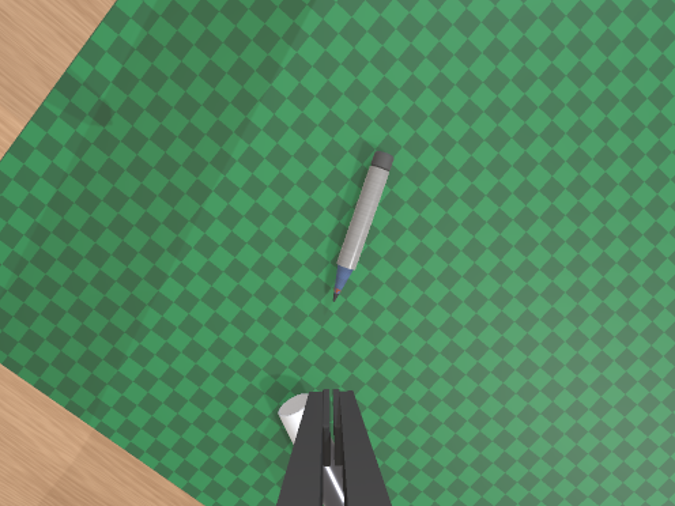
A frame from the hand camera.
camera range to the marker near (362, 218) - 22 cm.
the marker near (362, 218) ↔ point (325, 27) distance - 10 cm.
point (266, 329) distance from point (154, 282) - 7 cm.
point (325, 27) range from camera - 22 cm.
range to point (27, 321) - 23 cm.
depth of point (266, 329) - 24 cm.
